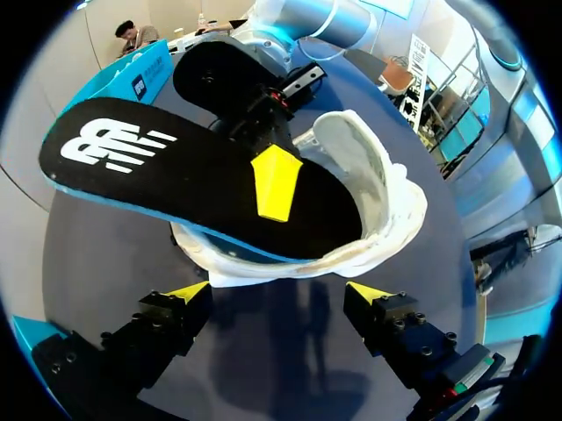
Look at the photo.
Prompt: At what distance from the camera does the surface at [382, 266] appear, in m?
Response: Somewhere near 0.207 m.

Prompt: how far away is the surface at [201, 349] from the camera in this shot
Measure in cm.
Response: Depth: 15.4 cm.

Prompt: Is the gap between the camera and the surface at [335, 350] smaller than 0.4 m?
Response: yes

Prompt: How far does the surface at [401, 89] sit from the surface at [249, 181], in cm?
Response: Around 186.1 cm, point to point.

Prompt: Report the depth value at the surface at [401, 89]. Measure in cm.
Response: Looks like 109.9 cm.

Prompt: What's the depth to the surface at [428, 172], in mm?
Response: Roughly 284 mm from the viewpoint.

